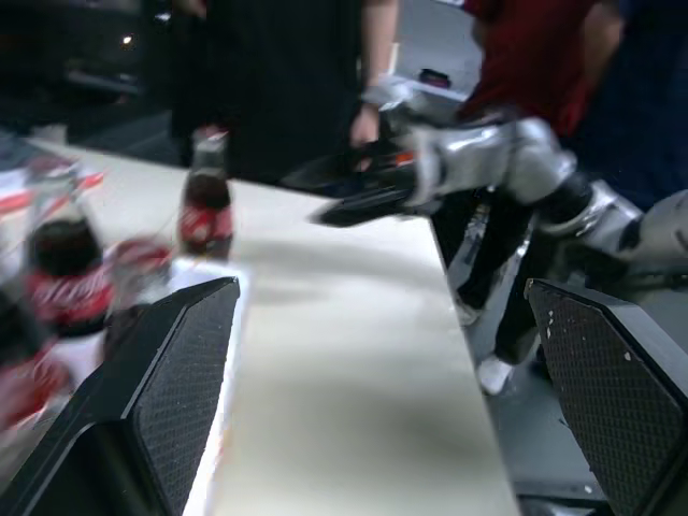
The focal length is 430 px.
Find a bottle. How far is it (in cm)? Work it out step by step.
Pixel: (206, 228)
Edges: (184, 194), (229, 194)
Span in the image = 229 - 184 = 45 px
Real span ≈ 4.4 cm
Depth = focal length × real span / span in the image = 430 × 4.4 / 45 = 42.0 cm
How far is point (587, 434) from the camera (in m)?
0.079
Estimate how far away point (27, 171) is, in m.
0.256
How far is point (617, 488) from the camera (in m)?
0.070
